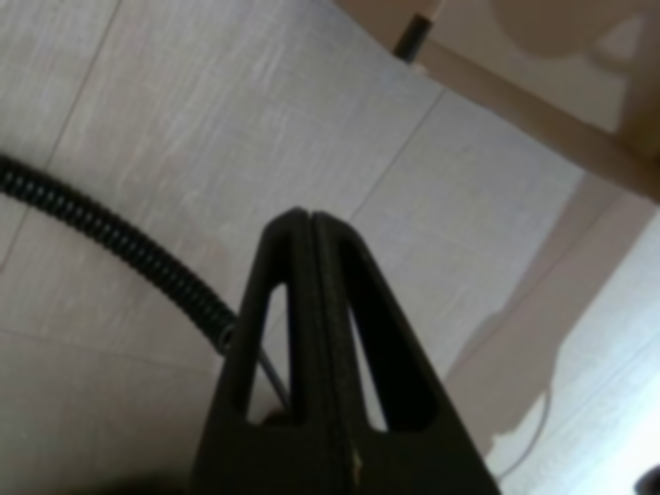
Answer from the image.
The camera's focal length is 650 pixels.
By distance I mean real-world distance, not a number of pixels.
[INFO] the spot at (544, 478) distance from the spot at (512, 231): 41.7 centimetres
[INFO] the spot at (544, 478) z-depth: 79.4 centimetres
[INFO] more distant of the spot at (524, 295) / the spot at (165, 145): the spot at (524, 295)
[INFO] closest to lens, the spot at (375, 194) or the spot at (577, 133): the spot at (577, 133)
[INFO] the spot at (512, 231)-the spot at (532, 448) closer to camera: the spot at (512, 231)
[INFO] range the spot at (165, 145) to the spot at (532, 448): 56.0 centimetres
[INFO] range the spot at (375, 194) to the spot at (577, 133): 12.7 centimetres
